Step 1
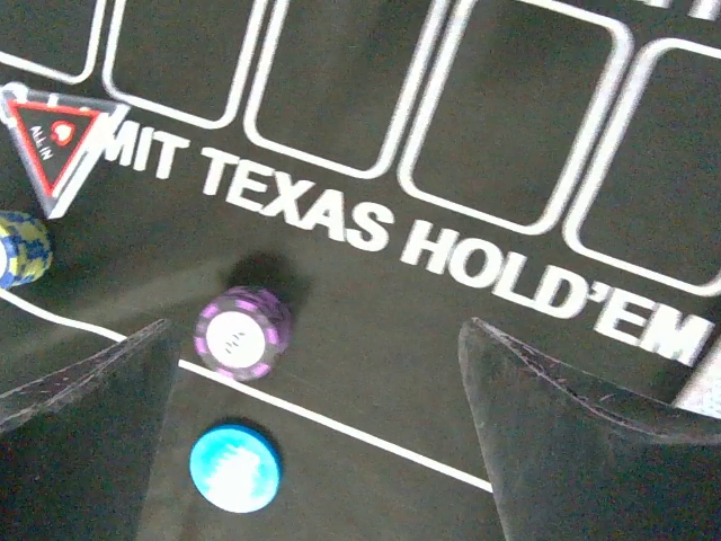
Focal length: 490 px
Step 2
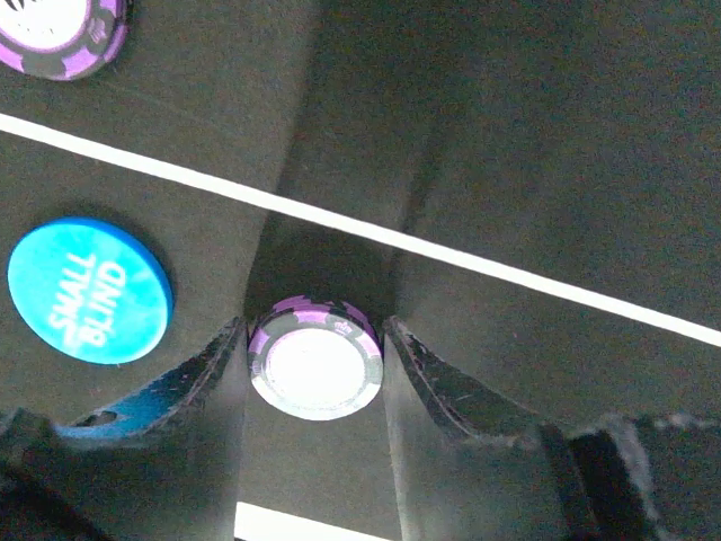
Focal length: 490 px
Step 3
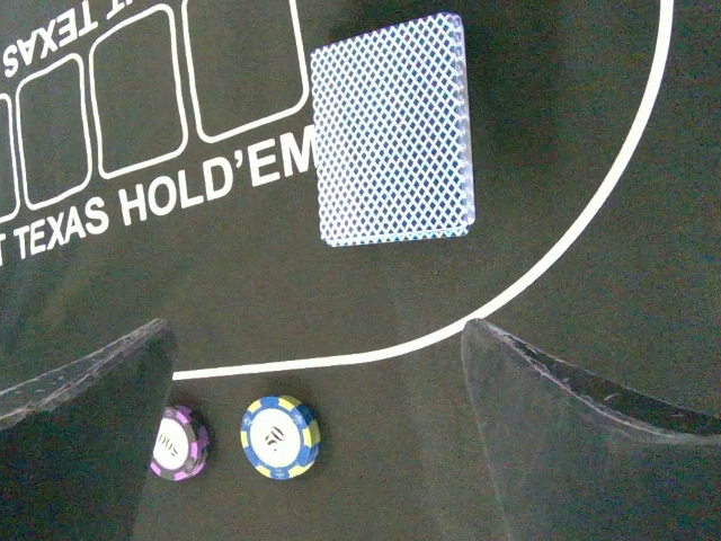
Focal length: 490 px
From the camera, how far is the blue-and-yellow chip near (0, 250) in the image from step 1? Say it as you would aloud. Two hundred thirty-eight millimetres.
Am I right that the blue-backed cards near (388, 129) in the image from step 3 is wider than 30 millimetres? Yes.
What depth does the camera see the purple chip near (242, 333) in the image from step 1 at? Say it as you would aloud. Two hundred twenty-six millimetres.
